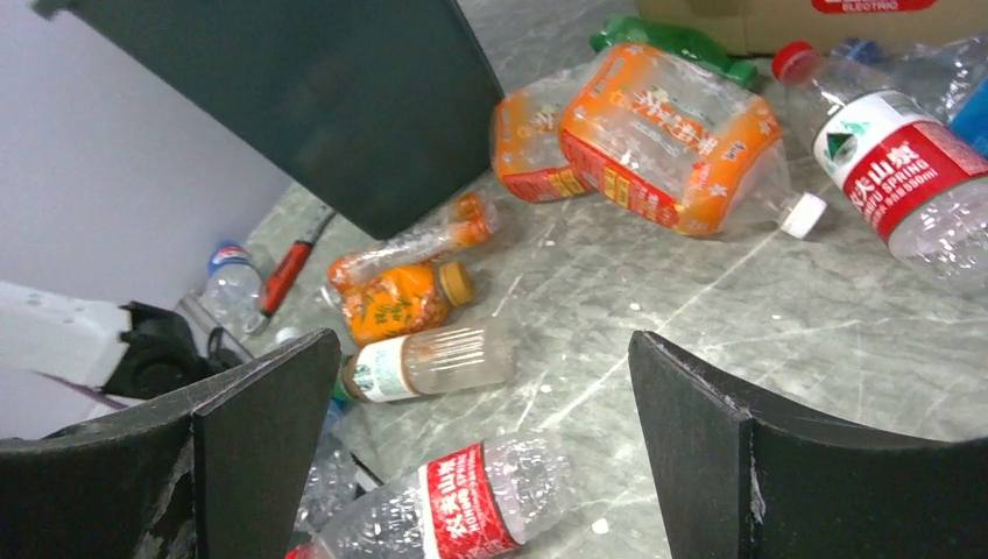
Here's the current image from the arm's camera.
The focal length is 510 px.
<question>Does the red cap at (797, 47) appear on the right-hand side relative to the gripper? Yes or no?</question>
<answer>yes</answer>
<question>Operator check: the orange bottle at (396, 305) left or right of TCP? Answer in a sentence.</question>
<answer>In this image, the orange bottle at (396, 305) sits on the gripper's left.</answer>
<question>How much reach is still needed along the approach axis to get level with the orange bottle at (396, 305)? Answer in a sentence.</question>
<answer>Counting only the direction the gripper points, the orange bottle at (396, 305) is ahead of the jaw tips by 19.2 cm.</answer>
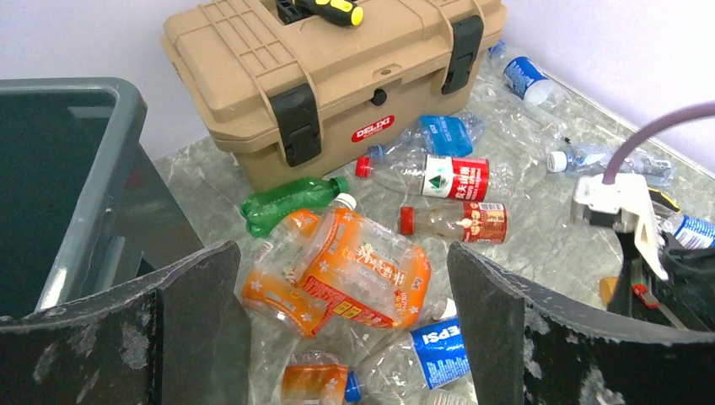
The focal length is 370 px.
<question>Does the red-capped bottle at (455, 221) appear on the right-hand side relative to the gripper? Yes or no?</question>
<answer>yes</answer>
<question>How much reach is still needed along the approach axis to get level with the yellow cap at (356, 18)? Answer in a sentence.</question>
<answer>Counting only the direction the gripper points, the yellow cap at (356, 18) is ahead of the jaw tips by 36.2 cm.</answer>
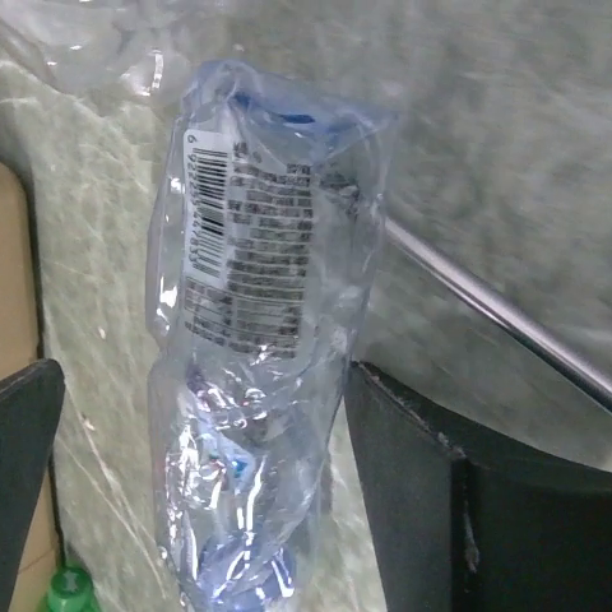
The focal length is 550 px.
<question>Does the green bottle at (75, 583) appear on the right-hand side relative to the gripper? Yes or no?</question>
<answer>no</answer>
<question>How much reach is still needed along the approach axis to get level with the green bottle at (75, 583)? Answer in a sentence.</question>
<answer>Counting only the direction the gripper points, the green bottle at (75, 583) is ahead of the jaw tips by 2.3 cm.</answer>
